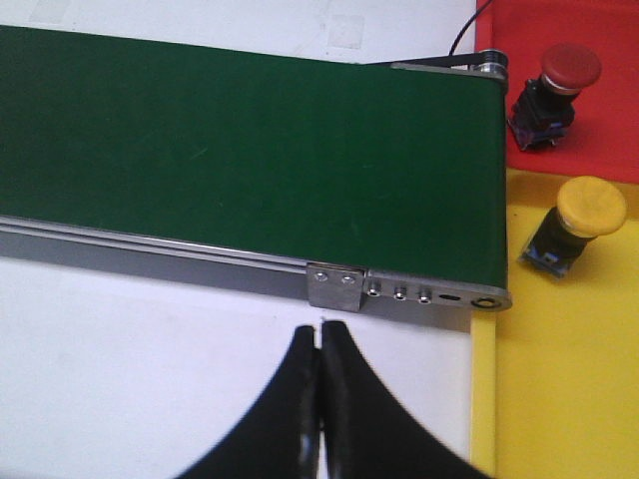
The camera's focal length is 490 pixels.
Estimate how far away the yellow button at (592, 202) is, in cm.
30.2
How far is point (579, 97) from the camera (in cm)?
41.6
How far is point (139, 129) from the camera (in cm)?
31.6
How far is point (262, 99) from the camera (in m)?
0.325
